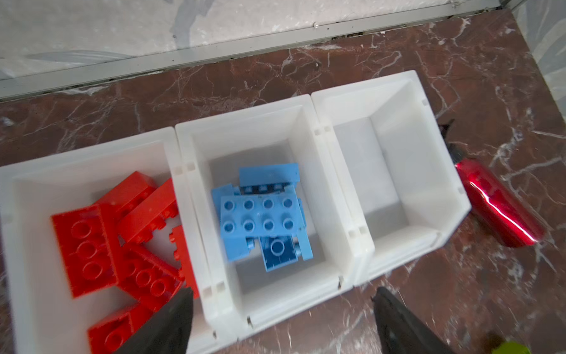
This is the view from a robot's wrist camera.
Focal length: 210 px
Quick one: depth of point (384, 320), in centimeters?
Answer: The z-distance from the camera to point (384, 320) is 8.3 cm.
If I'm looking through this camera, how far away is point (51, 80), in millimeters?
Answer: Along the camera's viewing axis, point (51, 80) is 254 mm out.
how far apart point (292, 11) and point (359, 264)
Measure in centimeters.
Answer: The actual distance between point (292, 11) and point (359, 264) is close to 31.3 cm.
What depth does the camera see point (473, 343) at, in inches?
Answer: The distance from the camera to point (473, 343) is 10.2 in.
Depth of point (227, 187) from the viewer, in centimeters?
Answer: From the viewpoint of this photo, point (227, 187) is 19.9 cm away.
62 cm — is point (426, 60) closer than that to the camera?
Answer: Yes
